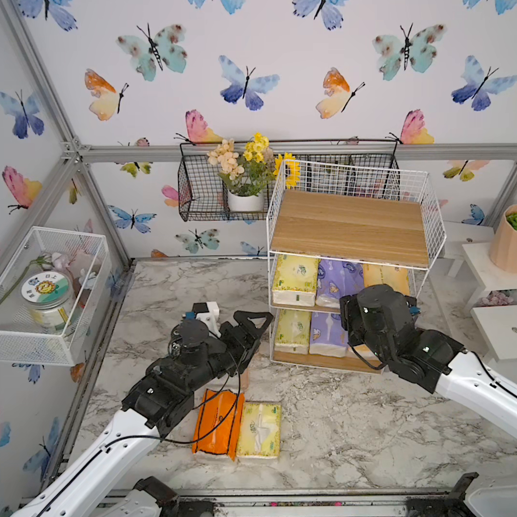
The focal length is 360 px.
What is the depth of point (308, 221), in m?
0.73
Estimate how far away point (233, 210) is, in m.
0.96
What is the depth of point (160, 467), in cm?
82.6
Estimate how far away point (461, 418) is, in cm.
89.3
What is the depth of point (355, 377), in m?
0.96
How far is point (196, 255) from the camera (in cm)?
126.6
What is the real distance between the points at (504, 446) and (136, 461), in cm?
81.2
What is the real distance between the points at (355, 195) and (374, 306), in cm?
33.1
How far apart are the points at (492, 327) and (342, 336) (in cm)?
35.6
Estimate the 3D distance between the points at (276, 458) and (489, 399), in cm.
48.8
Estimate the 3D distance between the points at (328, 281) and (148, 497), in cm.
53.9
